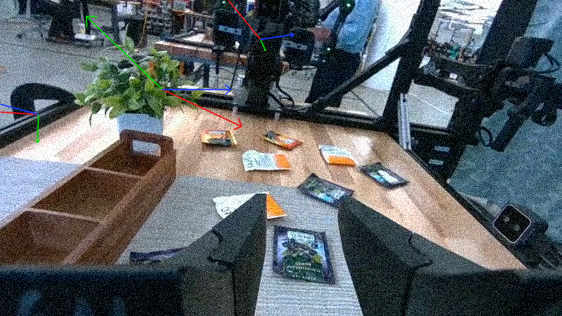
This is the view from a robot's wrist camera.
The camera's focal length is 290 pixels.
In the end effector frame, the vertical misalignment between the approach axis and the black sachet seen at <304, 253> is 151 mm down.
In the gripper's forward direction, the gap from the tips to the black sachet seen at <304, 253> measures 168 mm.
